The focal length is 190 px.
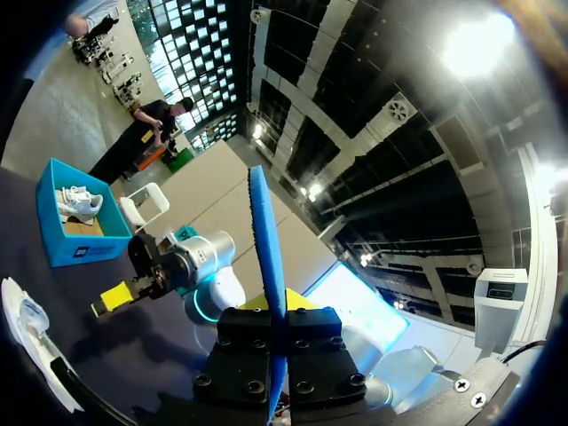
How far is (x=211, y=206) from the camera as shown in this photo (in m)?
2.230

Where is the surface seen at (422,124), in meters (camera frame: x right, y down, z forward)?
(2.920, -1.939, 2.755)

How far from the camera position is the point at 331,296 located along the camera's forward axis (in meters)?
1.709

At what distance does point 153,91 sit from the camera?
158.68 inches

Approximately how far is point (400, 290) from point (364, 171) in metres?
5.674

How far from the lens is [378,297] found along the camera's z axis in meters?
1.522

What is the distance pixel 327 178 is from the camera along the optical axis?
21.875 ft

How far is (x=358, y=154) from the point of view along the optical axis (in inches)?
187.42

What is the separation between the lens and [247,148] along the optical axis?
823.2 centimetres

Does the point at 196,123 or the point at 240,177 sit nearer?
the point at 240,177

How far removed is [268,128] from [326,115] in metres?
3.278

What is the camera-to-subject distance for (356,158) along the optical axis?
5044 millimetres

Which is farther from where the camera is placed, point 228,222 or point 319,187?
point 319,187

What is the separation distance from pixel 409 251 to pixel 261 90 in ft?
25.976

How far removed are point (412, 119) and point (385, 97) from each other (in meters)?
0.743

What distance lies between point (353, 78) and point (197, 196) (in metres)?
4.118

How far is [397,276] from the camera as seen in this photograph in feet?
21.701

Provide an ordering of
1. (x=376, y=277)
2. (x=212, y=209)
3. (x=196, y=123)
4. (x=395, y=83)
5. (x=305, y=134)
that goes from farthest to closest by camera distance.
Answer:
(x=376, y=277) > (x=196, y=123) > (x=305, y=134) > (x=395, y=83) > (x=212, y=209)

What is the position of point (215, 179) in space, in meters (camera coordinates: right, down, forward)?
(-0.885, -0.497, 2.335)

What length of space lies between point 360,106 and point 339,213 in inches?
185.04

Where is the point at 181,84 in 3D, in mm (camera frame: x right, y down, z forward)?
(-3624, -4768, 4759)

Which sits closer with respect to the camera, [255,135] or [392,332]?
[392,332]

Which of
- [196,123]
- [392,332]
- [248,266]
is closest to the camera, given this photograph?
[392,332]
